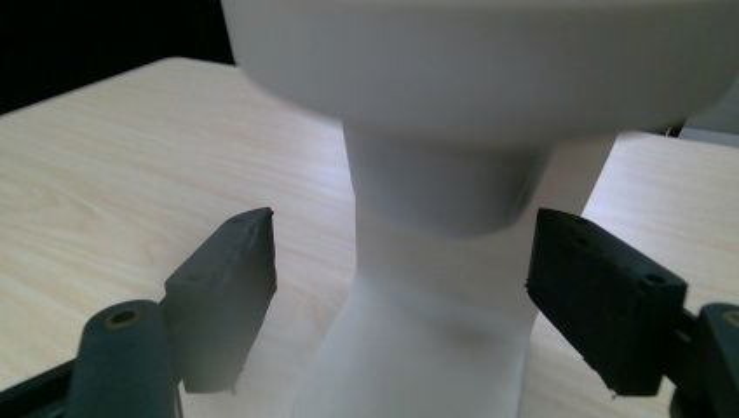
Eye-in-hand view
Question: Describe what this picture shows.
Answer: Two dark gripper fingers are open on either side of a smooth white object with a wide rounded top and a curved stand, on a light wood-grain table.

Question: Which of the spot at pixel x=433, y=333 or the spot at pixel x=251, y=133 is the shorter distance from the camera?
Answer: The spot at pixel x=433, y=333.

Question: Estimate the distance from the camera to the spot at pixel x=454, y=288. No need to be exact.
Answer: 8 inches.

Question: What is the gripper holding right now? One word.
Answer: Nothing

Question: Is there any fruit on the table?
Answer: No, no fruit in view.

